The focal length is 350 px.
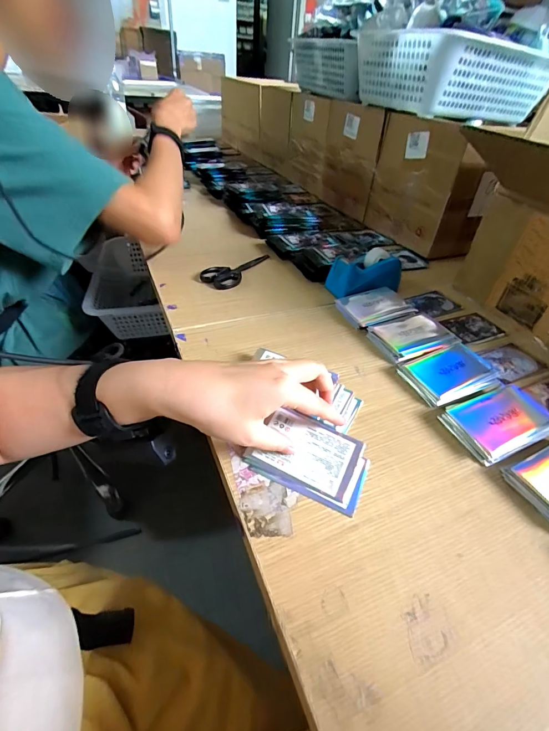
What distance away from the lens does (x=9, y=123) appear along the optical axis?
0.45 m

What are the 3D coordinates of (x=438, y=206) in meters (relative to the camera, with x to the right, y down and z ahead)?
(0.292, -0.284, 0.625)

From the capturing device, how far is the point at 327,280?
1.805 ft

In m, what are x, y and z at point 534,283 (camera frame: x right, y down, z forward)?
(0.358, -0.114, 0.484)

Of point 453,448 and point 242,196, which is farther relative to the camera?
point 242,196

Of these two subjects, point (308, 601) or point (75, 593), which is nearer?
point (308, 601)

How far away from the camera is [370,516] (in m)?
0.29

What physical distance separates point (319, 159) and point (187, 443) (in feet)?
2.92

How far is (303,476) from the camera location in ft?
1.00

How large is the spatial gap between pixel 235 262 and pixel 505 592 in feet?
1.76

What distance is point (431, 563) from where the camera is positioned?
0.26 m

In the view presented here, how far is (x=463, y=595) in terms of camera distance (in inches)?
9.80

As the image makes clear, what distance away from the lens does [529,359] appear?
0.47 meters

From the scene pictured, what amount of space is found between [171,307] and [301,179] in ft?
2.46

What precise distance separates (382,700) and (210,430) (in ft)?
0.63

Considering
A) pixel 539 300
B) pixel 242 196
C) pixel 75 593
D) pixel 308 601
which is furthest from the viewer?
pixel 242 196

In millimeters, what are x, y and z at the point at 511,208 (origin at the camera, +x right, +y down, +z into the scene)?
(338, -224, 501)

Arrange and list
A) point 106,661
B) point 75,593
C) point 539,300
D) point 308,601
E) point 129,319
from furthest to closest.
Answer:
point 129,319 > point 539,300 > point 75,593 > point 106,661 > point 308,601

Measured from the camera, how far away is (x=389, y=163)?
71.6 cm

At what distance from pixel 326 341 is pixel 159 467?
31.12 inches

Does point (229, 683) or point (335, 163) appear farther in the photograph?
point (335, 163)

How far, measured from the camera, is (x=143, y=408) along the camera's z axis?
259 mm

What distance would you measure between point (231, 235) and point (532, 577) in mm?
677
